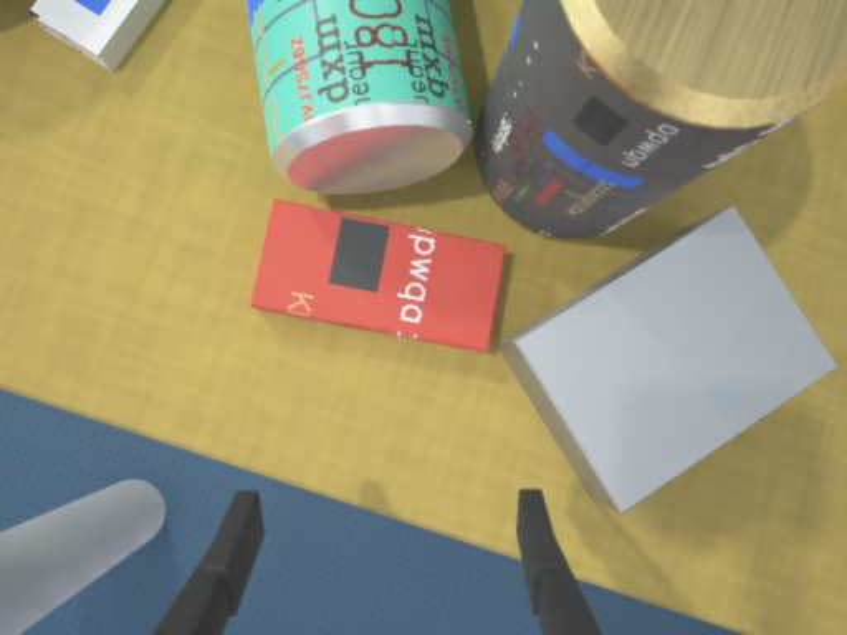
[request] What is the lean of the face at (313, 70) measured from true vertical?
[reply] 64 degrees
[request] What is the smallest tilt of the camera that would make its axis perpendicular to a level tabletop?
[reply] 7 degrees
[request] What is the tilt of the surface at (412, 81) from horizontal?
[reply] 22 degrees
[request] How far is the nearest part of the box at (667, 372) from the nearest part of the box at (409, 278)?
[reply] 0.4cm
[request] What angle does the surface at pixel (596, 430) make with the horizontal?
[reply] 0 degrees
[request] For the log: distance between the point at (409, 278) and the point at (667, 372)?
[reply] 9.4cm
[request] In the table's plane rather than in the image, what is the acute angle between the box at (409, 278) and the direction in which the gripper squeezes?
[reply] 11 degrees
